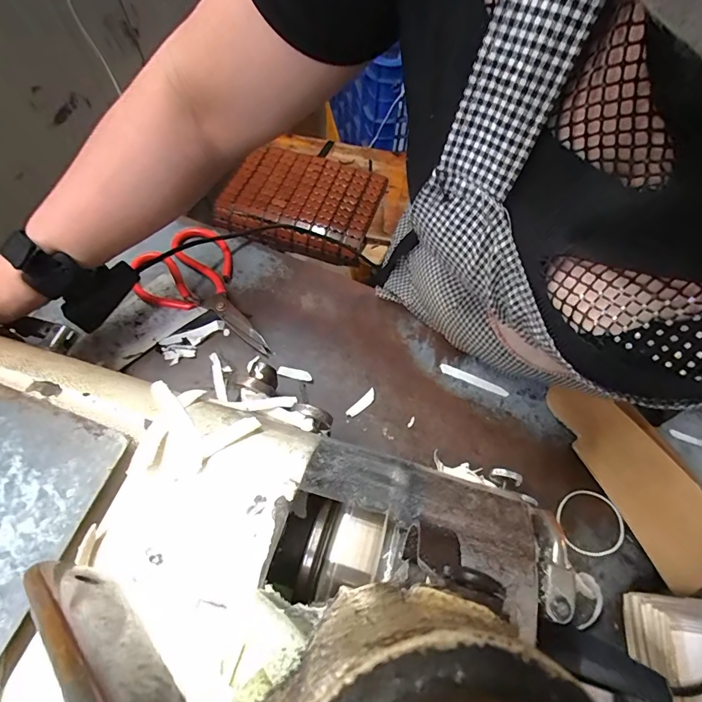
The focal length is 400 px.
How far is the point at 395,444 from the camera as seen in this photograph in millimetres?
370

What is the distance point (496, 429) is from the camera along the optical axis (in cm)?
38.0

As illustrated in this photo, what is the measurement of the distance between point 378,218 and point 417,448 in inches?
19.08

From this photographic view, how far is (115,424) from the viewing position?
225mm

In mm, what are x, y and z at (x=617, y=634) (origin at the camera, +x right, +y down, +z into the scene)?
(199, 212, 302)

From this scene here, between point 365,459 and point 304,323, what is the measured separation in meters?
0.219

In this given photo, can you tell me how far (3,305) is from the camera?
303 mm

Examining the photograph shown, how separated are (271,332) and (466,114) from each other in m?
0.283

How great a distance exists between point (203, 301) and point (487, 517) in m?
0.337

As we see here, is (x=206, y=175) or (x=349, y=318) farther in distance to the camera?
(x=349, y=318)

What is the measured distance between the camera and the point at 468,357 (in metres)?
0.412

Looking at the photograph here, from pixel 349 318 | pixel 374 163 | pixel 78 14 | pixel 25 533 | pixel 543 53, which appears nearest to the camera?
pixel 543 53

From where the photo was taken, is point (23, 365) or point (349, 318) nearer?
point (23, 365)

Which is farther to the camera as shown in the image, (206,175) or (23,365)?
(206,175)

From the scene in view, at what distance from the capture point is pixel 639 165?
0.172 m

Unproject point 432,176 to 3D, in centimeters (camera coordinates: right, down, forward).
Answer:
(4.2, -9.1, 20.9)

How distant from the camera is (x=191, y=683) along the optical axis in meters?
0.177

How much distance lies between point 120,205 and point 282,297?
0.177m

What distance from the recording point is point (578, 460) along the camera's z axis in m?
0.362

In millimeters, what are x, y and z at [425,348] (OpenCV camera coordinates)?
(77, -2, 417)

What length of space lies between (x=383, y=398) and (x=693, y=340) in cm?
25.2

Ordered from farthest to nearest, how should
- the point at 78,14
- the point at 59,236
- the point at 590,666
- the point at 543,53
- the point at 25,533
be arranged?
the point at 78,14
the point at 59,236
the point at 590,666
the point at 25,533
the point at 543,53

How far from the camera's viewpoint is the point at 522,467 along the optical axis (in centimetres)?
36.5
